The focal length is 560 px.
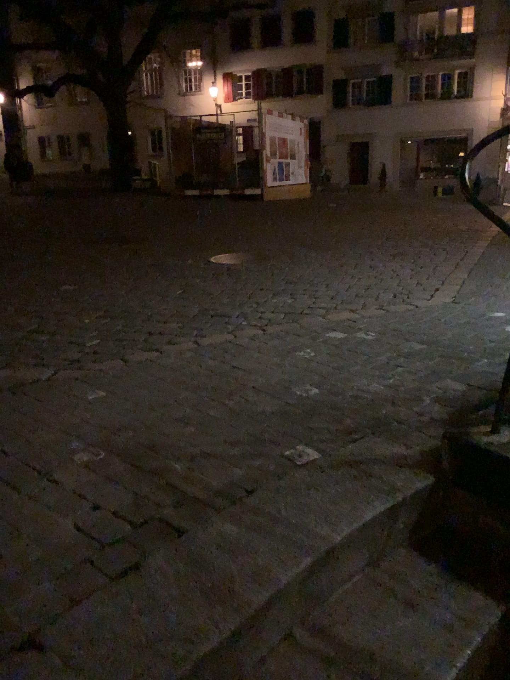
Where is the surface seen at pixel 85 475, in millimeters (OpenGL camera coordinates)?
(-518, -439, -1729)

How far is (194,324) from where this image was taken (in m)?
3.47

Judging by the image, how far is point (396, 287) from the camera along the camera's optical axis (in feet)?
13.4

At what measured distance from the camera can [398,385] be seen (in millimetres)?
2318

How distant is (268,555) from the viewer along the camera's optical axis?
1.35 metres

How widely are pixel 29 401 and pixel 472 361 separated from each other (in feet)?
6.33

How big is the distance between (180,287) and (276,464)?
9.62ft

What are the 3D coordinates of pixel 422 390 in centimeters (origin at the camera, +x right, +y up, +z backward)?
(67, -23, -224)

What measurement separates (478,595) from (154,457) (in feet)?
3.33

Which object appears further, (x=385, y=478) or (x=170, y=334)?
(x=170, y=334)

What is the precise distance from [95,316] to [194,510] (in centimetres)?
250

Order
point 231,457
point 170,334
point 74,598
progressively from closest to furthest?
point 74,598 → point 231,457 → point 170,334

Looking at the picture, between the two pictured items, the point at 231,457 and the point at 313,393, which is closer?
the point at 231,457

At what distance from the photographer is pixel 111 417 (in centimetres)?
216

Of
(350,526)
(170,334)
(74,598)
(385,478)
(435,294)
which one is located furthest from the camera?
(435,294)

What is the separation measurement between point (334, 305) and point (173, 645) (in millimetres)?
2800

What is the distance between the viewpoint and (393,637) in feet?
4.31

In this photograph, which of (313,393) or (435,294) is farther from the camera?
(435,294)

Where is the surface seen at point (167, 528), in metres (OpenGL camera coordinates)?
(-0.22, -0.51, -1.45)

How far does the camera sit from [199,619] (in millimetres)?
1158

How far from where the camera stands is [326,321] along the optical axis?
3.35 meters

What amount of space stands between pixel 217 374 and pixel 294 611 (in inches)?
53.7

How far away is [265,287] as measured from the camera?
435cm
